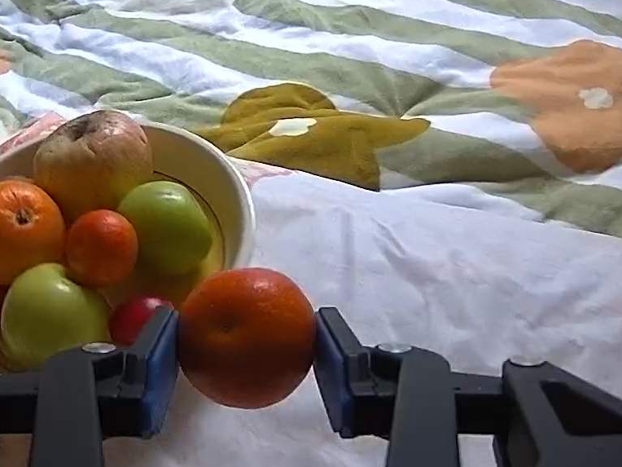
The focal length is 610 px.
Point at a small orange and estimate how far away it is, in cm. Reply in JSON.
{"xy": [244, 322], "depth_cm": 12.6}
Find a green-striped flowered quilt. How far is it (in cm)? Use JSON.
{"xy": [529, 75], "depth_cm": 74.9}
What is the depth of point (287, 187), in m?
0.391
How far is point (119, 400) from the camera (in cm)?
9.3
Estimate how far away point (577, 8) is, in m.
0.847
